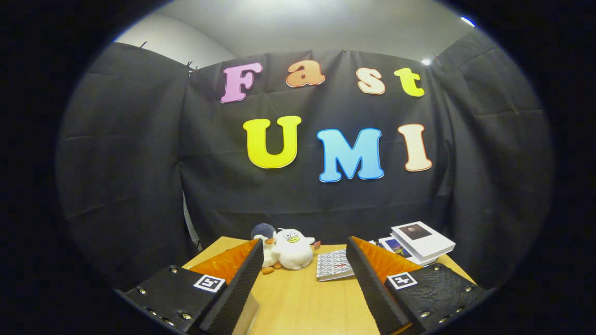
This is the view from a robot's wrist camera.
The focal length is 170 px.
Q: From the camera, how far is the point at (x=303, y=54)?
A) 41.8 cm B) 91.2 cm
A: B
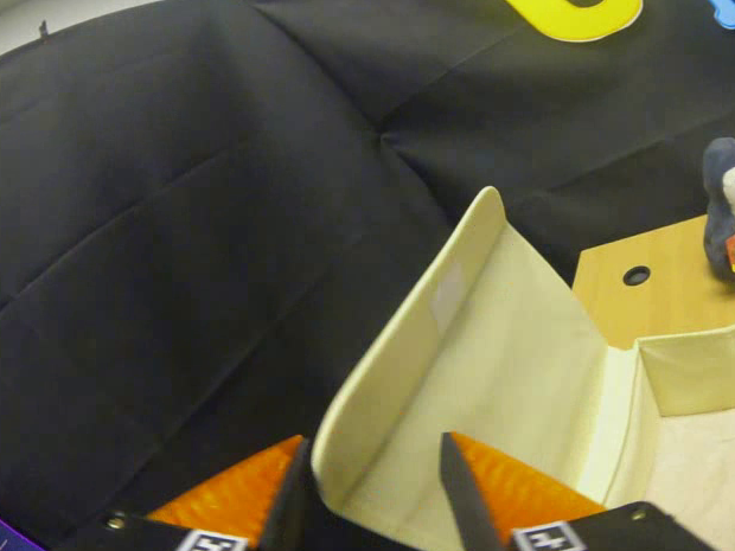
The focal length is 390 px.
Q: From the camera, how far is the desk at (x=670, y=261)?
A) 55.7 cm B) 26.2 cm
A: A
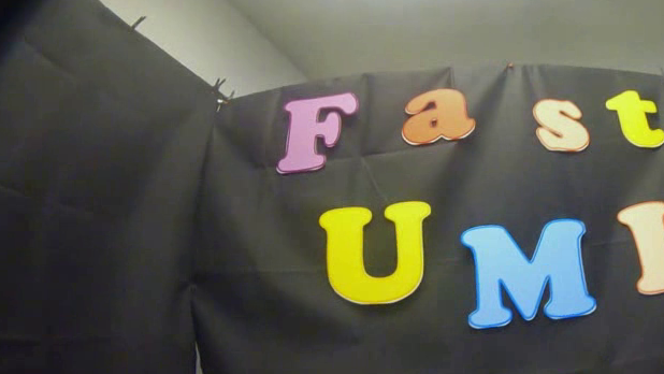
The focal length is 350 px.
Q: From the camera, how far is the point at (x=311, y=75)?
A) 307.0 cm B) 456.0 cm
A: A
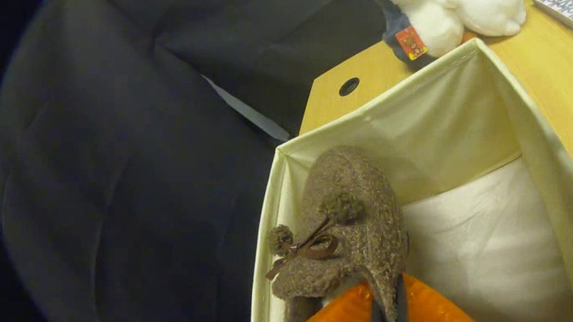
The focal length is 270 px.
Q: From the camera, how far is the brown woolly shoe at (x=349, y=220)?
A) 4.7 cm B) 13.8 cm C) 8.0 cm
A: B
